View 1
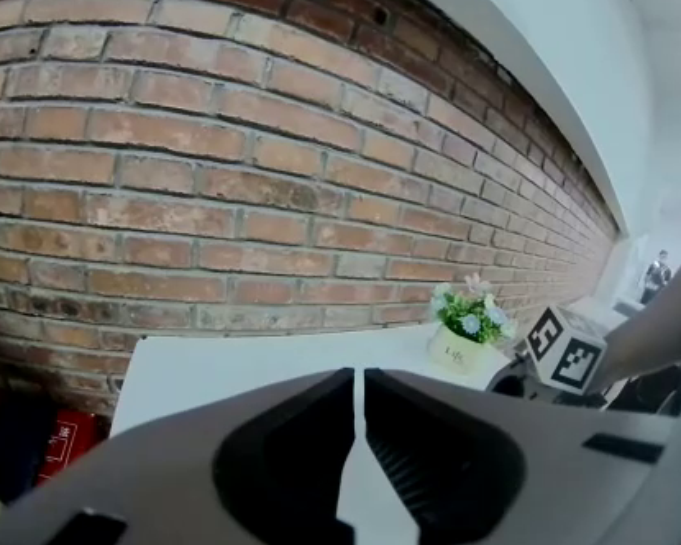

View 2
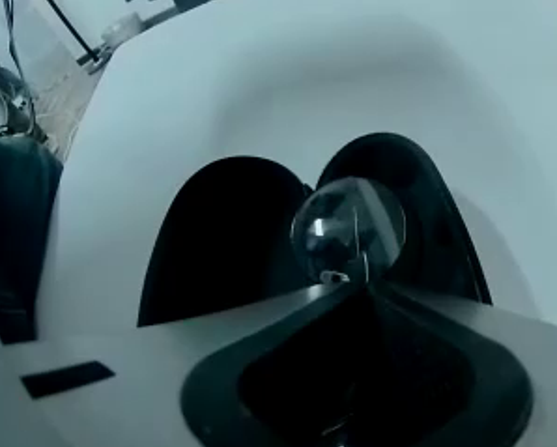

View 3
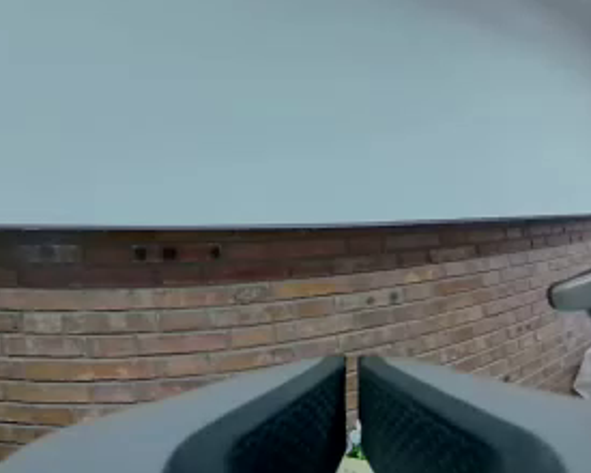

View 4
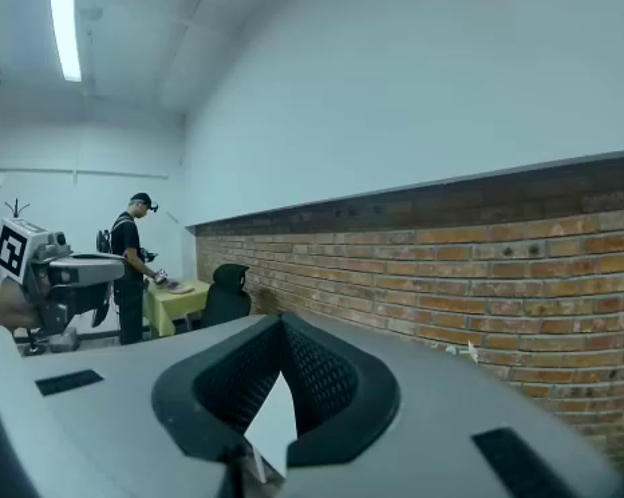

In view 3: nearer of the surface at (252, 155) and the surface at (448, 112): The surface at (252, 155)
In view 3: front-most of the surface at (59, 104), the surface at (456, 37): The surface at (59, 104)
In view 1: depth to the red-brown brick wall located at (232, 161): 0.33m
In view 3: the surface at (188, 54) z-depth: 0.77m
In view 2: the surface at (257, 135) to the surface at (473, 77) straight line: 0.17m
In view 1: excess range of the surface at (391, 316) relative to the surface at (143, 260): 0.27m
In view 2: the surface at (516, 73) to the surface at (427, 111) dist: 0.08m
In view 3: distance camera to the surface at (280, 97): 0.83m
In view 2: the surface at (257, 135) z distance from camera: 0.21m
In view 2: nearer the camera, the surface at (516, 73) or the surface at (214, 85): The surface at (516, 73)
